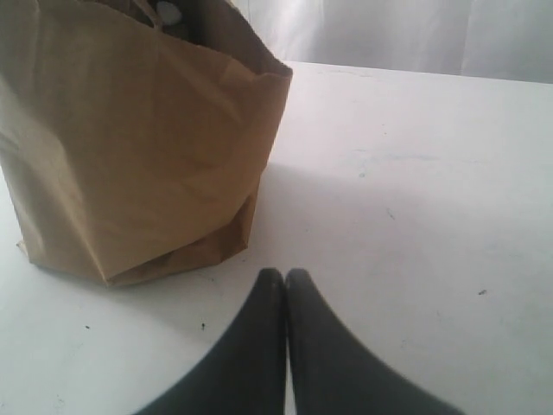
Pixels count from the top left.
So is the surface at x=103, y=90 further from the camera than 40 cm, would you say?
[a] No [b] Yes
a

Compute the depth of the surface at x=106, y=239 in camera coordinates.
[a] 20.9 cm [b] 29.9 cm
b

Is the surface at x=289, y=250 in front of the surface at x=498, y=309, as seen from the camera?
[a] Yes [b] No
b

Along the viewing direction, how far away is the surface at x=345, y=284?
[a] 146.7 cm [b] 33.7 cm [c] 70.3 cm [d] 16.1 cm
b

